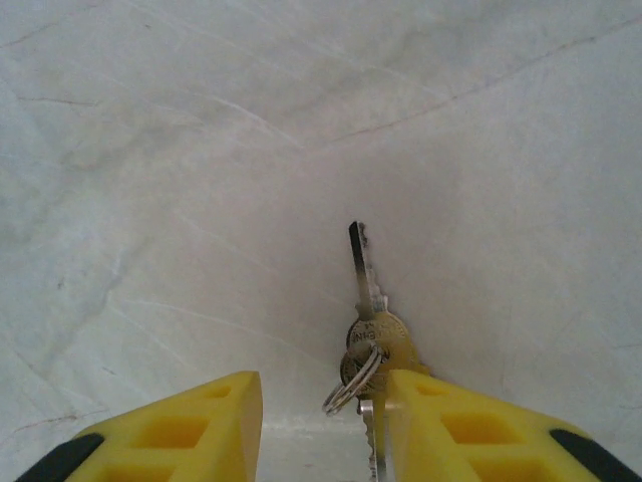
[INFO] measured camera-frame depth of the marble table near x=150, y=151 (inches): 4.4
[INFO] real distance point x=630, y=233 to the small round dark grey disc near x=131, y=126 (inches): no small round dark grey disc in this image
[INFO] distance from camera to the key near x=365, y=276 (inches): 4.1
